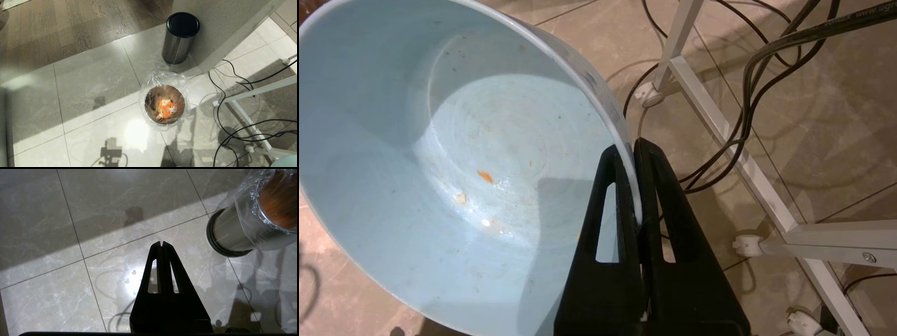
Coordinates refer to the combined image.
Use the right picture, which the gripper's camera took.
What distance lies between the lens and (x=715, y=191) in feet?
2.199

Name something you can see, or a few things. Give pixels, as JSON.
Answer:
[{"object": "near-empty bowl", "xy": [433, 154]}]

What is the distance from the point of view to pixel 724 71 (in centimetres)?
71.2

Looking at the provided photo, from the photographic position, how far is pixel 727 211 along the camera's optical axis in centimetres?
66.2

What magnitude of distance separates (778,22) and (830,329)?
0.608m

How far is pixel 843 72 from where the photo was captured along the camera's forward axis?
70.9cm

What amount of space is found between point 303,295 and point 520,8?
27.18 inches

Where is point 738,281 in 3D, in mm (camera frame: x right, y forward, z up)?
(259, 642, -209)

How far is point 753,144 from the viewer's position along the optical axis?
27.04 inches

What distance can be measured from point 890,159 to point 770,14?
37.9 cm

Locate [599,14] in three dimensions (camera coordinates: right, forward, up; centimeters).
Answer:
(0.3, 74.4, 32.5)

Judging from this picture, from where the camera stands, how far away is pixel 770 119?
0.691 m

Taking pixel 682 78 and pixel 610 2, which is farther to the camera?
pixel 610 2

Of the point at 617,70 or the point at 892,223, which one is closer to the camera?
the point at 892,223

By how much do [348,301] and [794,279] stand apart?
816 mm

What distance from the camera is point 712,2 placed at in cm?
74.5

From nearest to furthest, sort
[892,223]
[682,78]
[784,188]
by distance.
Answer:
[892,223] < [682,78] < [784,188]

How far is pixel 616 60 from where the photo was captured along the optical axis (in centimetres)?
72.2
